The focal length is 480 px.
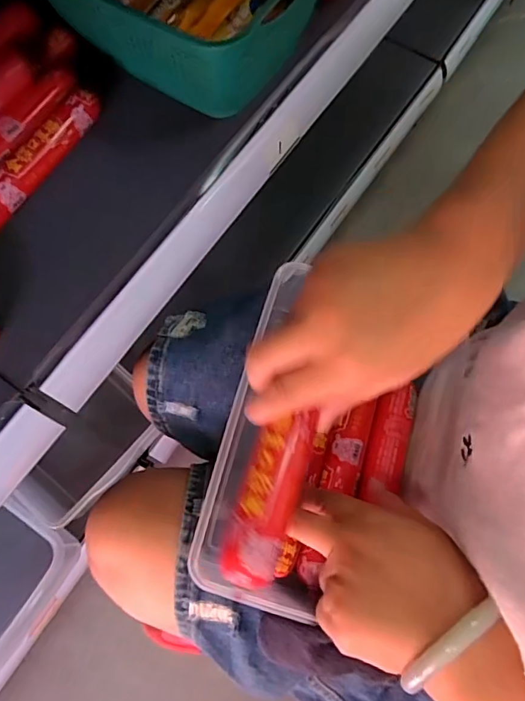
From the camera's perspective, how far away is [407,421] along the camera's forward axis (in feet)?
1.317

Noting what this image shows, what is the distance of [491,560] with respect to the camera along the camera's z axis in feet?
0.801

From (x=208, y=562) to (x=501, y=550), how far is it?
0.218 m

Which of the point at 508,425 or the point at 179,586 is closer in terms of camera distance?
the point at 508,425

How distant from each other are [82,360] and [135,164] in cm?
20.9

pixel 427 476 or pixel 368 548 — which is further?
pixel 427 476

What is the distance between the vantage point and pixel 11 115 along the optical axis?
1.403 feet

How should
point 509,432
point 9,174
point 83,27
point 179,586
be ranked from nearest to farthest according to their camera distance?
point 509,432
point 179,586
point 9,174
point 83,27

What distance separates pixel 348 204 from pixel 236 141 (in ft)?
1.365

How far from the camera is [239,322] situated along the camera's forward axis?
1.527ft

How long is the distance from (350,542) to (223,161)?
1.219 feet

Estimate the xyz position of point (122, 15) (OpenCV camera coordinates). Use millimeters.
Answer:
(-110, -264, 386)

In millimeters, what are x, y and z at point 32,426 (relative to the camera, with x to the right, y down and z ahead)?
(-184, 61, 381)

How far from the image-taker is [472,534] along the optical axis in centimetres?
26.9

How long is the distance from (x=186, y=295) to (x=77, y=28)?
0.269 m

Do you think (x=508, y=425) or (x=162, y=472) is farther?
(x=162, y=472)

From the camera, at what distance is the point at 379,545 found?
0.920ft

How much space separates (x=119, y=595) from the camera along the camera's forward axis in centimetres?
40.5

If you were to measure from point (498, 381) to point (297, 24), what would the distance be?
13.92 inches

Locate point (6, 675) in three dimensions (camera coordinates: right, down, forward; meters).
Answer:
(-0.331, 0.420, 0.606)

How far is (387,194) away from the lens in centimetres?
110.2

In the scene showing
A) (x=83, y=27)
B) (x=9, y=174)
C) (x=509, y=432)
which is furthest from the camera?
(x=83, y=27)

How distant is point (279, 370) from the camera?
26.3 centimetres
